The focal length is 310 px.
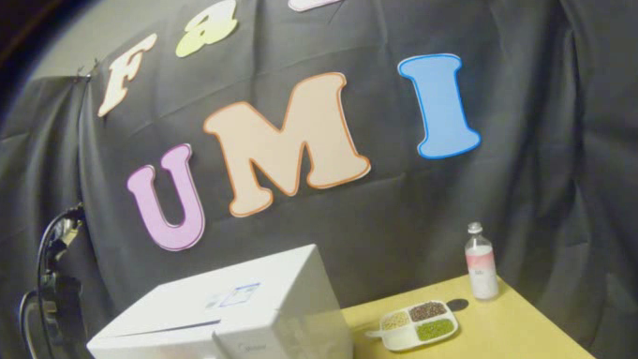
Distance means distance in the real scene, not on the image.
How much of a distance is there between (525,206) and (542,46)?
54.3 centimetres

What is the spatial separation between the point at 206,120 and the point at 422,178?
0.587 meters

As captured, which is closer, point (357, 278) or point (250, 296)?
point (250, 296)

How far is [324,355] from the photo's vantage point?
1.161ft

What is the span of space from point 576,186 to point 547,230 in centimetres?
17.2

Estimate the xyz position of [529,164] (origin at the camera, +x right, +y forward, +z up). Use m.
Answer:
(0.526, 0.631, 0.071)

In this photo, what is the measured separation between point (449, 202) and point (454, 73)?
38.0 cm

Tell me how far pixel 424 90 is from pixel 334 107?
21.6 centimetres

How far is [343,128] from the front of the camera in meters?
0.698

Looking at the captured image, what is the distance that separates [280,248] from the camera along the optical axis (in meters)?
0.738

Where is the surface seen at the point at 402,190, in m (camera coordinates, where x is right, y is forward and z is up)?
(0.196, 0.685, -0.029)

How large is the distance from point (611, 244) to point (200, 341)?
91.8 cm

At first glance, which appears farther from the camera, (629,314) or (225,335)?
(629,314)

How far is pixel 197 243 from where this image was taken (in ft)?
2.510

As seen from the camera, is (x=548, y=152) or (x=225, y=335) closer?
(x=225, y=335)

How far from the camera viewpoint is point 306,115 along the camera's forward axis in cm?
70.9

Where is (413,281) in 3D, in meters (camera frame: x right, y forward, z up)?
(0.235, 0.689, -0.295)

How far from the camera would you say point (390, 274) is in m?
0.696

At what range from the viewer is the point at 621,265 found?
1.426 ft

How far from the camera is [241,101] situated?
73.9cm

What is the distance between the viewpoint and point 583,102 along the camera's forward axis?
56.7 centimetres
